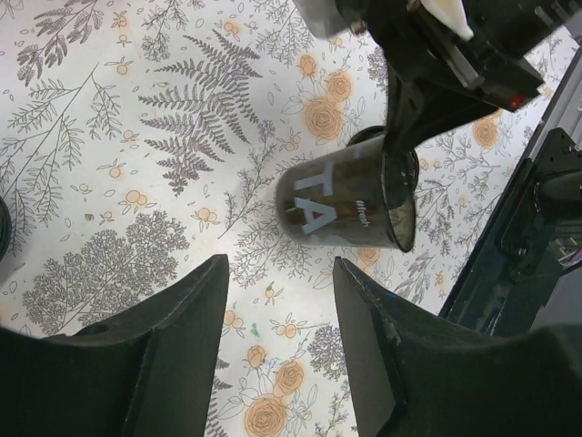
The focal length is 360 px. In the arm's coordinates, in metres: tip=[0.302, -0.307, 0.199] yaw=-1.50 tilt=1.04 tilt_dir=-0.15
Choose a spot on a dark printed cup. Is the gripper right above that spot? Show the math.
Dark printed cup: at (350, 196)
Going straight down, the gripper lands at: (211, 264)
Error right in the image ≈ 0.069 m
Error up in the image ≈ 0.044 m
Image right, in the arm's axes = (cos(yaw), sin(yaw)) = (cos(-1.50), sin(-1.50)) = (0.071, -0.997)
Image up, in the arm's axes = (-sin(yaw), cos(yaw)) = (0.997, 0.071)
Move = error right * image right + error up * image up = 0.069 * (0.071, -0.997) + 0.044 * (0.997, 0.071) = (0.049, -0.066) m
Target = tip + move = (0.302, -0.307) + (0.049, -0.066) = (0.351, -0.373) m
Length of the move = sqrt(0.049^2 + (-0.066)^2) = 0.082 m
Lined up (within 0.02 m)? 0.082 >= 0.02, so no
